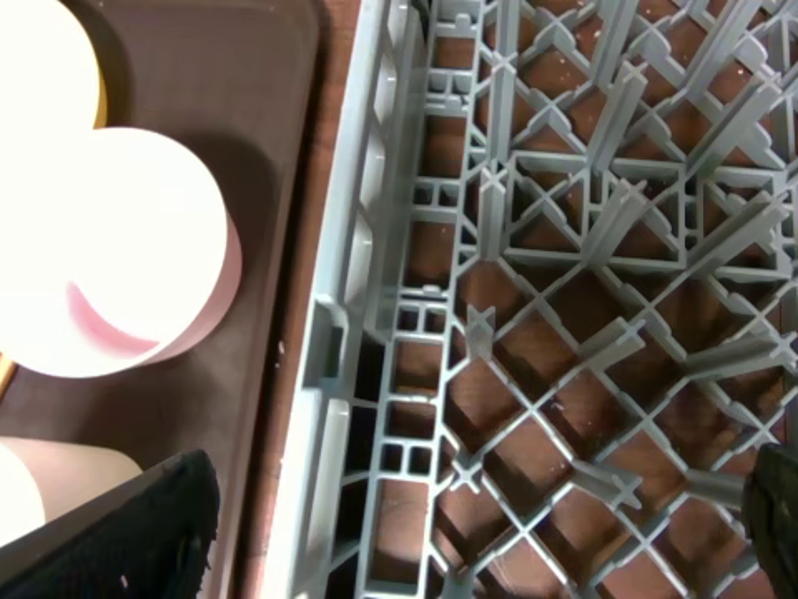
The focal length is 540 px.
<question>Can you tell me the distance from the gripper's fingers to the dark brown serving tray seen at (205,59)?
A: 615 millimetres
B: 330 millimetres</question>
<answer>B</answer>
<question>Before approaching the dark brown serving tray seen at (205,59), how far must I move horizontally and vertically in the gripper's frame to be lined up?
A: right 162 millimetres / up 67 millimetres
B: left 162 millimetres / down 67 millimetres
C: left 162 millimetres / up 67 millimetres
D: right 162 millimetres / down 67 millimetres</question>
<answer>C</answer>
